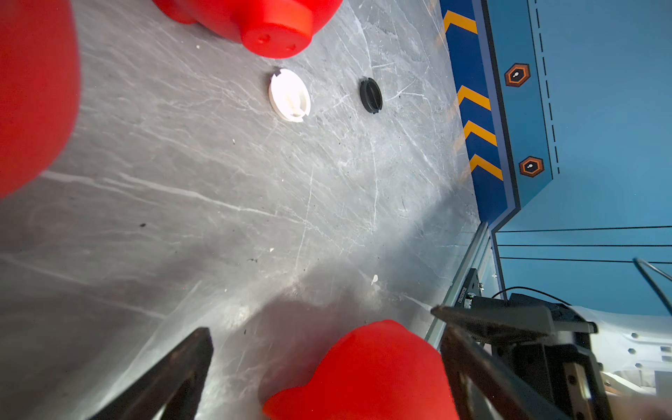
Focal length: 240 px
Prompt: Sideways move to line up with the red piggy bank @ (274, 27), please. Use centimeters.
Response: 2.4 centimeters left, roughly.

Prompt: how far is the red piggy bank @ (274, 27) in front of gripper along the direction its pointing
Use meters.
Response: Looks like 0.064 meters.

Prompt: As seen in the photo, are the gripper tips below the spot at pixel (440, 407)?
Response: No.

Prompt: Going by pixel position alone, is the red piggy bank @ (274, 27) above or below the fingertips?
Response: In the 2D image, the red piggy bank @ (274, 27) is above the fingertips.

